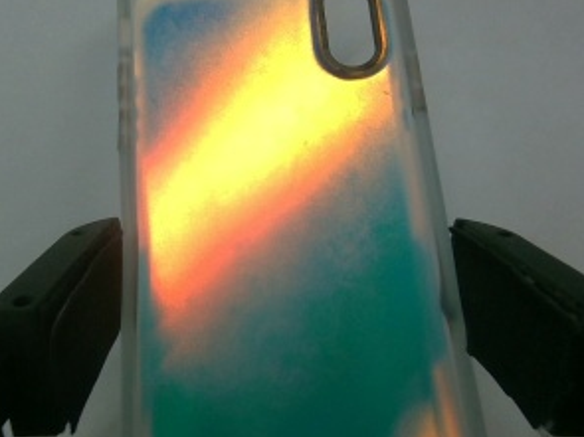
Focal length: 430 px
> what is distance of the translucent teal-and-orange phone case at (290, 248) to the camera
It's 8.5 cm away.
> what depth is pixel (139, 420) at
7.5 cm.
> Can you tell if pixel (177, 139) is closer to the camera than pixel (58, 418)?
no
> What's the depth of pixel (194, 113) in this frame?
Roughly 8.9 cm.
> I want to know how far pixel (236, 159) is from the camera.
It's roughly 8.8 cm from the lens.
> Report the depth value at pixel (46, 299).
Roughly 6.3 cm from the viewpoint.
> How long would a straight line from the translucent teal-and-orange phone case at (290, 248) to pixel (58, 418) be?
About 5.0 cm apart.
